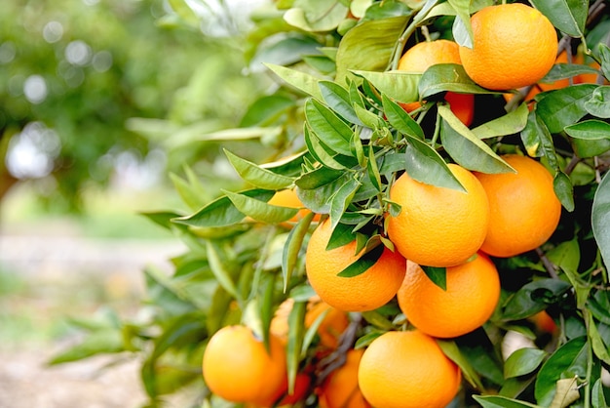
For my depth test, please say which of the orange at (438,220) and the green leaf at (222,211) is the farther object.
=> The green leaf is further away.
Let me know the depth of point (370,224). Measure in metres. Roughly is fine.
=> 0.76 m or so.
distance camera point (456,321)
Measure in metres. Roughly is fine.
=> It's 0.81 m away.
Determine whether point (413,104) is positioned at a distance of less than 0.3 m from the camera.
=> No.
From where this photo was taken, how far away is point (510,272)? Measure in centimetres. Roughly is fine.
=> 89 cm or so.
